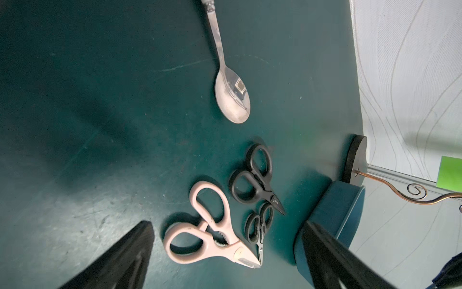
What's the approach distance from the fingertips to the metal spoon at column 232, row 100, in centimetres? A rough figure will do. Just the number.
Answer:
9
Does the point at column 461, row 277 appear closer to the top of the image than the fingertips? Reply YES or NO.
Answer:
NO
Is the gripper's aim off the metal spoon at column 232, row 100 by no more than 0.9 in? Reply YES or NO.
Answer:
NO
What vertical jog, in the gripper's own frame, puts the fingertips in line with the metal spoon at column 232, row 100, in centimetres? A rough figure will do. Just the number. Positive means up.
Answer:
5
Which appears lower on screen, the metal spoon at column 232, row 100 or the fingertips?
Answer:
the fingertips
